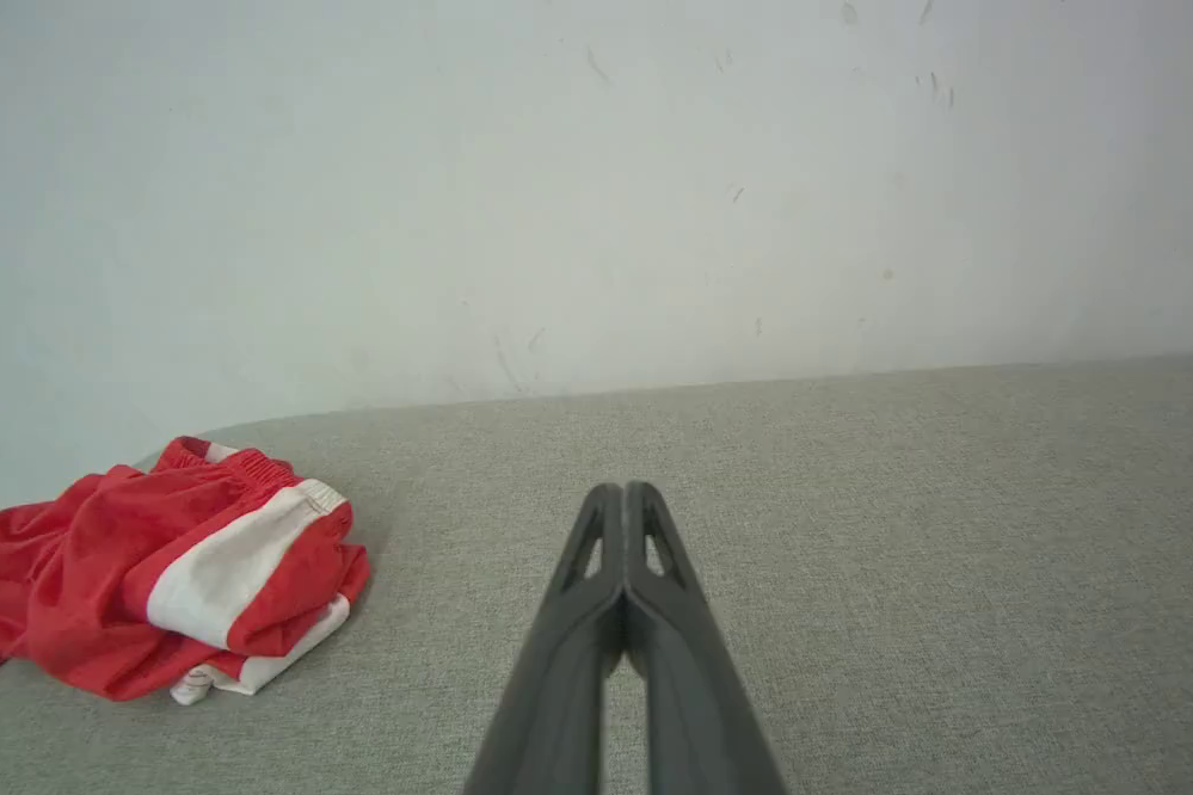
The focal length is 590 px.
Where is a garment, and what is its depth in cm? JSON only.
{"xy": [140, 580], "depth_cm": 23.7}
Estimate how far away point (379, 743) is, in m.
0.228
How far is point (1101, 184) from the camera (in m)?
0.540
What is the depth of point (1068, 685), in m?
0.228
